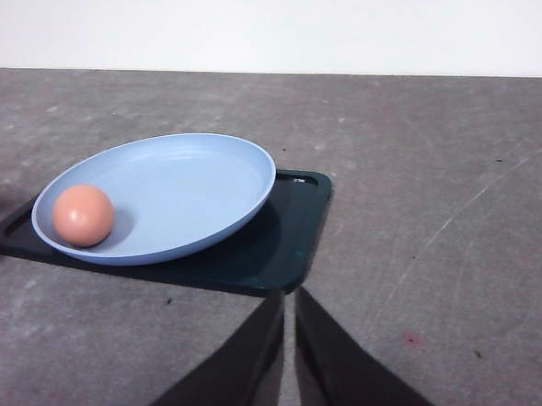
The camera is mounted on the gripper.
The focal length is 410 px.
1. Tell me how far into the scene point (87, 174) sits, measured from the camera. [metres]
0.400
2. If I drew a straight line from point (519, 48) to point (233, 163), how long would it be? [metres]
0.505
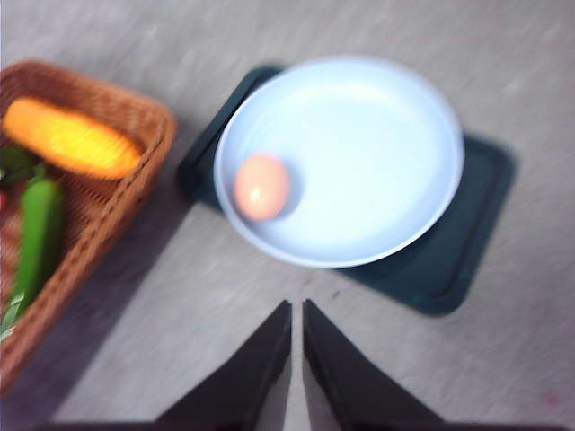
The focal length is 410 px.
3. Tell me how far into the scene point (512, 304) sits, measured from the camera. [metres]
0.302
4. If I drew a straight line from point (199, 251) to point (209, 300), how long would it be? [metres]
0.044
